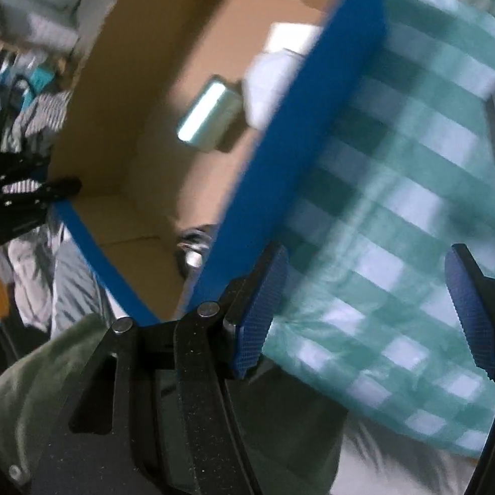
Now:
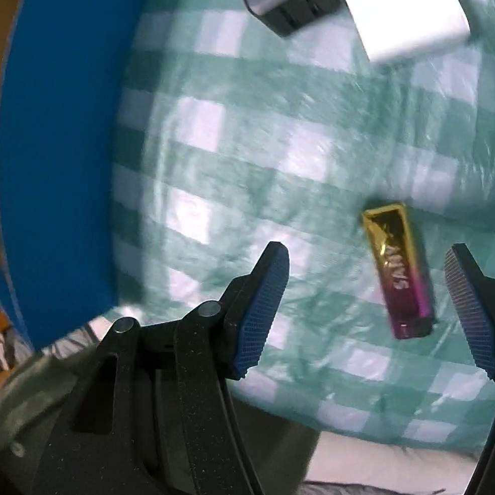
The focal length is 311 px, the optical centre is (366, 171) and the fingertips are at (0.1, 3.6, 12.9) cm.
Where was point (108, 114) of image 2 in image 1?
[311, 153]
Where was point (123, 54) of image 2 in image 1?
[340, 104]
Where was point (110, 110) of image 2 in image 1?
[314, 150]
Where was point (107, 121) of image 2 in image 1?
[308, 159]
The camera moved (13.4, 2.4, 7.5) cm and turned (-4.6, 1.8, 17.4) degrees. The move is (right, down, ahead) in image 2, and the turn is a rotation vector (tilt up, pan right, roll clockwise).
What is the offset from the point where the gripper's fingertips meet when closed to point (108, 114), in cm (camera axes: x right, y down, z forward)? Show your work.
In image 1: (311, 153)
Lens distortion: too large to triangulate
Depth ≈ 16.6 cm
Right of the camera ≈ -18.9 cm
Down from the camera ≈ -4.2 cm
From the fingertips = (right, down, depth) - fingertips = (-18.9, -4.2, 16.6) - (0.1, 3.6, 12.9) = (-19.0, -7.8, 3.7) cm
Between the fingers? no
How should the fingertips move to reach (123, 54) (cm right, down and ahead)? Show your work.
In image 1: (340, 104)
Lens distortion: too large to triangulate
Depth ≈ 16.4 cm
Right of the camera ≈ -18.0 cm
Down from the camera ≈ -8.6 cm
From the fingertips = (right, down, depth) - fingertips = (-18.0, -8.6, 16.4) - (0.1, 3.6, 12.9) = (-18.1, -12.2, 3.5) cm
Between the fingers? no
